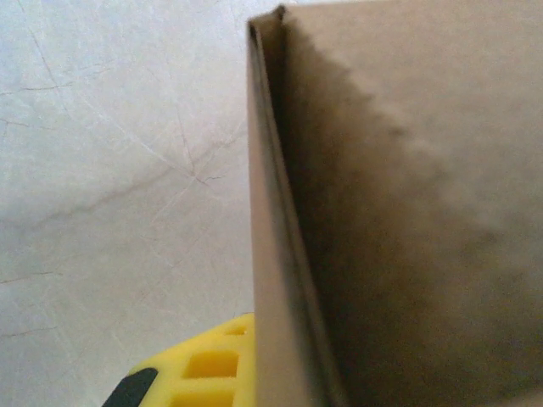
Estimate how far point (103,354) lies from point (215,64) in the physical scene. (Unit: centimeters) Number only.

12.1

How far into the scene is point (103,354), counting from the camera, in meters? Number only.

0.106

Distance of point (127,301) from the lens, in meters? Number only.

0.112

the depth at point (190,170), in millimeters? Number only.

134

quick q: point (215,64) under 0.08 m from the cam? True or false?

false

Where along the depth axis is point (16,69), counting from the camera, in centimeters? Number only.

9.6

